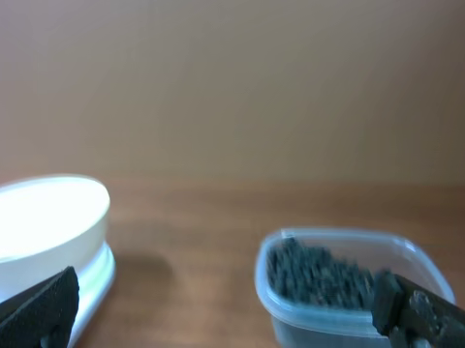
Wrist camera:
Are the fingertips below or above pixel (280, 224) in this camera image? below
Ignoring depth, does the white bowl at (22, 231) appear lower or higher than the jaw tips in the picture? higher
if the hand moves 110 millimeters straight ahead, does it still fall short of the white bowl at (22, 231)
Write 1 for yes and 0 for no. 1
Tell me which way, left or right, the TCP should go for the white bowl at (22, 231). left
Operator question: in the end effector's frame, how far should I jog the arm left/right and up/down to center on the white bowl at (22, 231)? left by 259 millimeters / down by 154 millimeters
